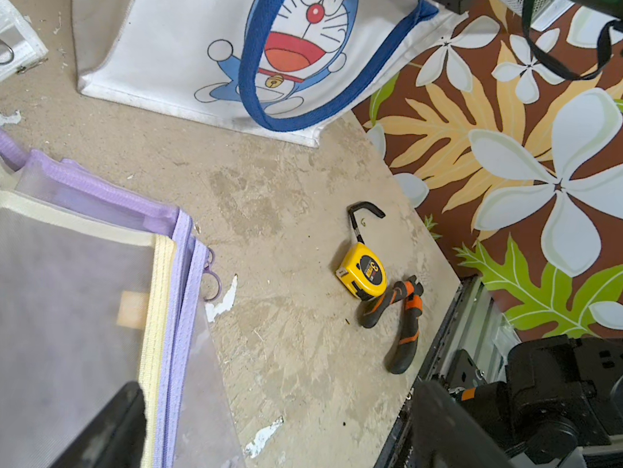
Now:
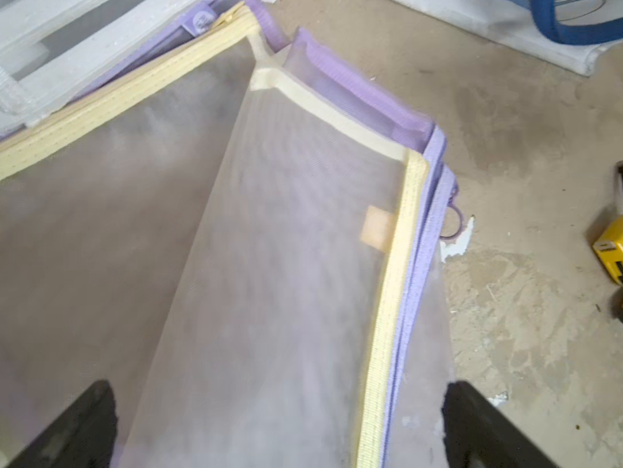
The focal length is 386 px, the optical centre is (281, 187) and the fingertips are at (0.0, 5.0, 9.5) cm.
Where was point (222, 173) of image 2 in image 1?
out of view
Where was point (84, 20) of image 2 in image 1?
out of view
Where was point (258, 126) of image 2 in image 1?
out of view
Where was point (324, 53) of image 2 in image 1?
[63, 167]
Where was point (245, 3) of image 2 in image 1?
out of view
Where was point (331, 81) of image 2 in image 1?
[74, 190]
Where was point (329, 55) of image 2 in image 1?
[69, 168]
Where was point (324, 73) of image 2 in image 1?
[66, 184]
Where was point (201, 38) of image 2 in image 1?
out of view
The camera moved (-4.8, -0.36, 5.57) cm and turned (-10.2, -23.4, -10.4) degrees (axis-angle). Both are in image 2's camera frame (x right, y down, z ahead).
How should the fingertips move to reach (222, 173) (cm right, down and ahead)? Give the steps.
In image 1: out of view, so can't triangulate
Depth ≈ 16.8 cm
Right of the camera = (x - centre x) × depth / focal length = (222 - 281) × 16.8 / 386 = -2.6 cm
Down from the camera = (y - centre y) × depth / focal length = (173 - 187) × 16.8 / 386 = -0.6 cm
Offset = (right, down, depth) - fingertips = (-2.6, -0.6, 16.8) - (0.0, 5.0, 9.5) = (-2.6, -5.6, 7.3) cm
Between the fingers? no
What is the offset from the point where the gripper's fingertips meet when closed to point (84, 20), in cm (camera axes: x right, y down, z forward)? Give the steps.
In image 1: out of view, so can't triangulate
Depth ≈ 17.7 cm
Right of the camera ≈ -9.1 cm
Down from the camera ≈ -7.2 cm
Offset = (right, down, depth) - fingertips = (-9.1, -7.2, 17.7) - (0.0, 5.0, 9.5) = (-9.1, -12.2, 8.2) cm
Between the fingers? no
